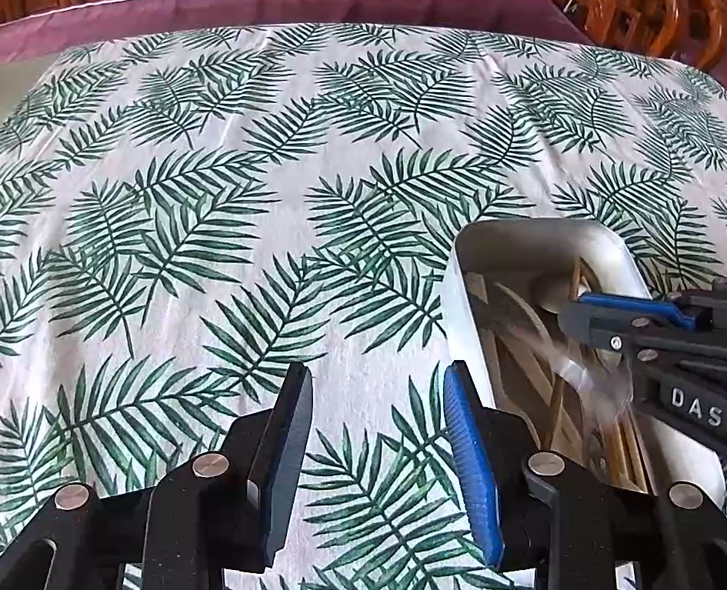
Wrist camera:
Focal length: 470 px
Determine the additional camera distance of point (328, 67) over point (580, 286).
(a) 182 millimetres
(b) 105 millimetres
(a)
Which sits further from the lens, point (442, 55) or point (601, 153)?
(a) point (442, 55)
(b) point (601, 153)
(a)
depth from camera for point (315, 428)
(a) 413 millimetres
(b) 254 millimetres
(b)
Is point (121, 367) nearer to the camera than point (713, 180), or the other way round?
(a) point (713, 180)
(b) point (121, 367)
(b)
